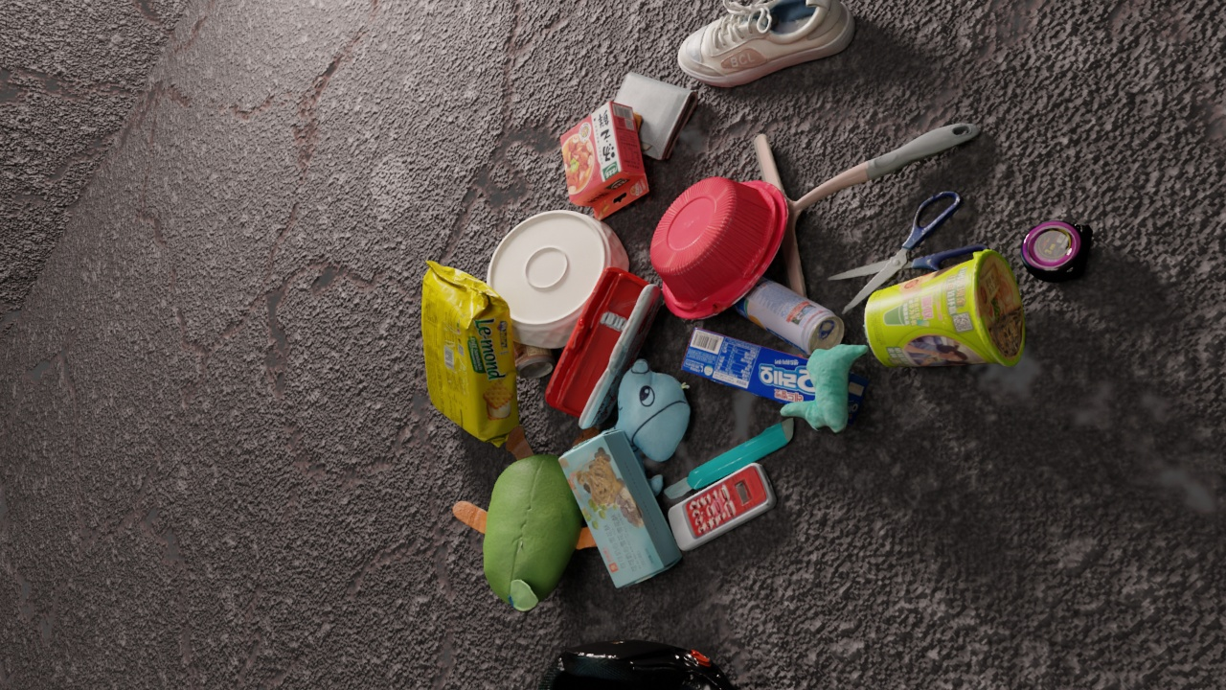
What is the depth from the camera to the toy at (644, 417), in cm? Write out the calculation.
Opposite edges: (678, 380), (634, 453)
Physical size across the view ≈ 10.4 cm
Apparent size = √((678 - 634)² + (453 - 380)²) = 85 px
Focal length ≈ 880 px
Distance = focal length × physical size / apparent size = 880 × 10.4 / 85 = 107.7 cm
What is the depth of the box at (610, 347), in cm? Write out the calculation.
Opposite edges: (635, 276), (571, 416)
Physical size across the view ≈ 19.4 cm
Apparent size = √((635 - 571)² + (416 - 276)²) = 154 px
Distance = focal length × physical size / apparent size = 880 × 19.4 / 154 = 110.9 cm
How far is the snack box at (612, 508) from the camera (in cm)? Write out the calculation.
Opposite edges: (588, 440), (650, 578)
Physical size across the view ≈ 18.1 cm
Apparent size = √((650 - 588)² + (578 - 440)²) = 151 px
Distance = focal length × physical size / apparent size = 880 × 18.1 / 151 = 105.5 cm
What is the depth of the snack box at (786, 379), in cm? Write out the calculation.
Opposite edges: (687, 348), (862, 402)
Physical size across the view ≈ 20.5 cm
Apparent size = √((862 - 687)² + (402 - 348)²) = 183 px
Distance = focal length × physical size / apparent size = 880 × 20.5 / 183 = 98.6 cm
